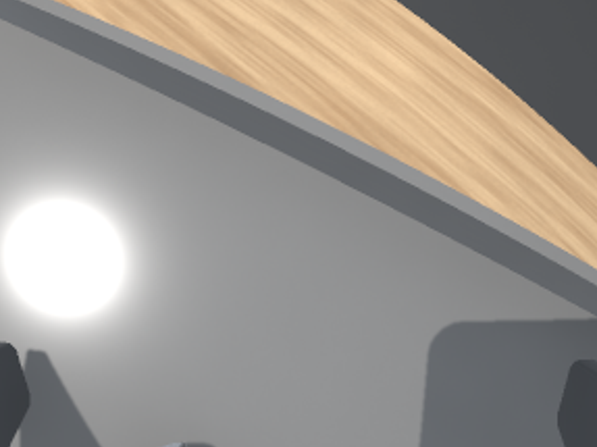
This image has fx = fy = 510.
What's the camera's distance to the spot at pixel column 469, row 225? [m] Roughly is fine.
Roughly 0.08 meters

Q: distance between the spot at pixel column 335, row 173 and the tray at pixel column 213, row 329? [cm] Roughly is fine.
Roughly 4 centimeters

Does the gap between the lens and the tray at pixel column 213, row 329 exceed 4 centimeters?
Yep

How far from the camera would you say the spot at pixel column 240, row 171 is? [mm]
Roughly 95 millimeters

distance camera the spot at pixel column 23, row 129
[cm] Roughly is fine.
Roughly 9 centimeters

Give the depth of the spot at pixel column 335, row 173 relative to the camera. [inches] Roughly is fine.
Roughly 4 inches

